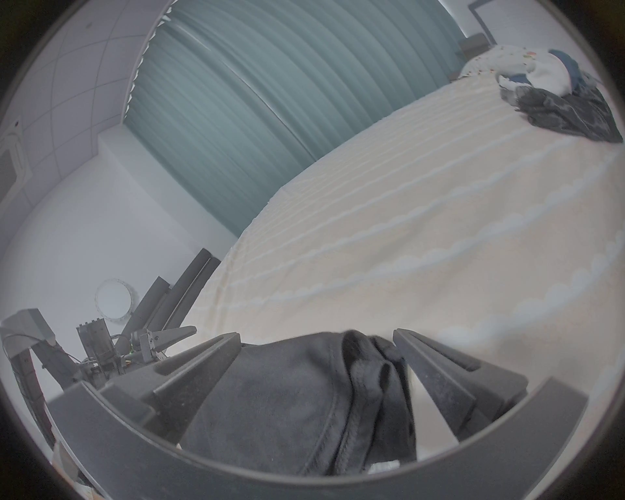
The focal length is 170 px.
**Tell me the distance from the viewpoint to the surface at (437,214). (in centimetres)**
The depth is 16.2 cm.

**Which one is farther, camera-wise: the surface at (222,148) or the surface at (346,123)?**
My answer is the surface at (222,148).

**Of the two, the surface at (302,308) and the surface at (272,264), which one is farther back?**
It would be the surface at (272,264).

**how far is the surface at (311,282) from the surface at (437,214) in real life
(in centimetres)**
Around 18.2 cm, point to point.

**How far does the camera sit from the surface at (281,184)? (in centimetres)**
Roughly 167.1 cm.

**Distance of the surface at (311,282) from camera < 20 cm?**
No.

